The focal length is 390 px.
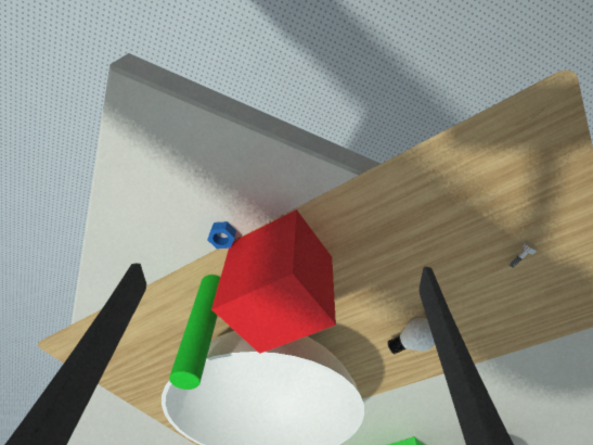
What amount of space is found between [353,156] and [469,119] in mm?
71

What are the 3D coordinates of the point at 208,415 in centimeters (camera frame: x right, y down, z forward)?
(-7.6, 16.8, 34.1)

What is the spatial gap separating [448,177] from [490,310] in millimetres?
132

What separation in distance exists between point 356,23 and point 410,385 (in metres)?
0.68

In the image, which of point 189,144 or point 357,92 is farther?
point 357,92

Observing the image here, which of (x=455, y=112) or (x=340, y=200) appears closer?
(x=340, y=200)

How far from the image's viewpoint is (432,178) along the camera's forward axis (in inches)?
9.23

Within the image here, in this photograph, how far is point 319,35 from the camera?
0.79m

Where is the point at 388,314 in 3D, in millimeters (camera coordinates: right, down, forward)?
(73, 73, 306)

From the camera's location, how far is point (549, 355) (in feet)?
1.08

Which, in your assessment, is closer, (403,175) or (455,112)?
(403,175)

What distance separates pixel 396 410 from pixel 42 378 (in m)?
1.64

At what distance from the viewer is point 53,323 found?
4.412 feet

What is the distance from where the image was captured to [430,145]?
22.2 cm

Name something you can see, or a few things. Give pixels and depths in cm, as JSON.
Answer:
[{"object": "nut", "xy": [219, 240], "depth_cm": 26.4}, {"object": "bulb", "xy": [413, 338], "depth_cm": 29.1}, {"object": "block", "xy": [276, 284], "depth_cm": 20.7}, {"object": "cylinder", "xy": [196, 338], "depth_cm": 24.1}, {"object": "bowl", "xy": [267, 401], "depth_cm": 36.1}, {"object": "bolt", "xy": [526, 250], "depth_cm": 25.4}]

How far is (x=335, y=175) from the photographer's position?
236mm

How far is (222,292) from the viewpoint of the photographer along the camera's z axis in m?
0.23

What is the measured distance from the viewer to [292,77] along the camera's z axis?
0.84 meters
